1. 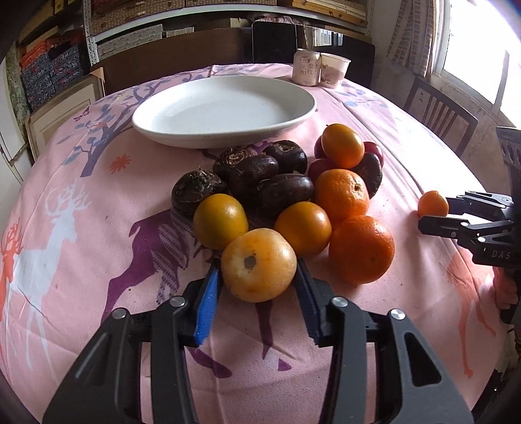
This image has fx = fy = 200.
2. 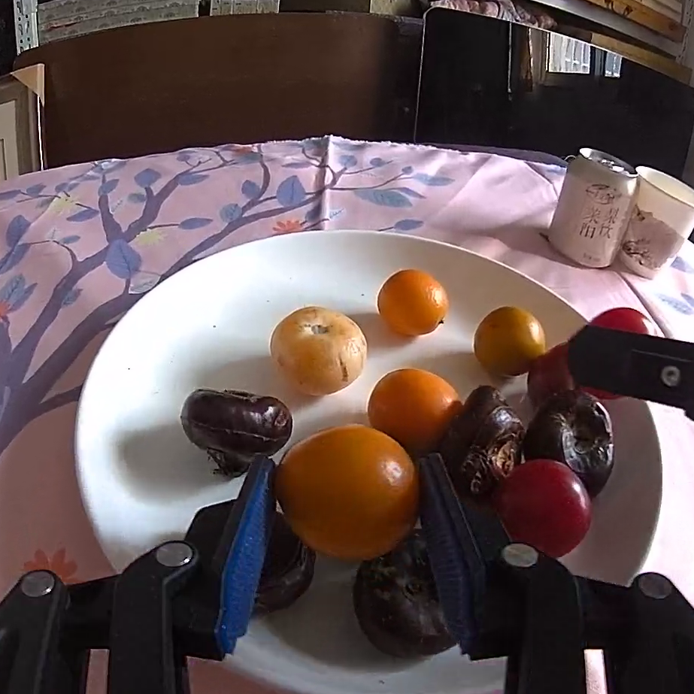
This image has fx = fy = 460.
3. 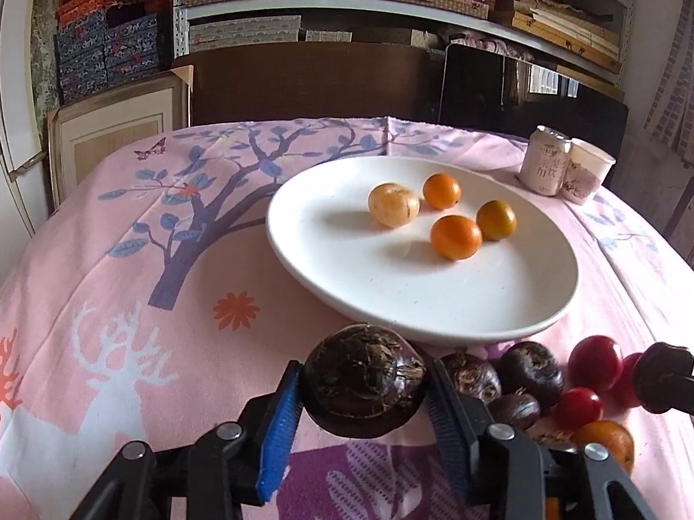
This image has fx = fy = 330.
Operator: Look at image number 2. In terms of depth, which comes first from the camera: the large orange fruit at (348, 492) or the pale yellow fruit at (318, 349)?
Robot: The large orange fruit is closer.
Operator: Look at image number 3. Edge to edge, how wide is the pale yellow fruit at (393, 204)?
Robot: Best guess: 4.2 centimeters.
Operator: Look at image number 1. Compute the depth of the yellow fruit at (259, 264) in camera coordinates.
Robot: The depth is 10.0 centimeters.
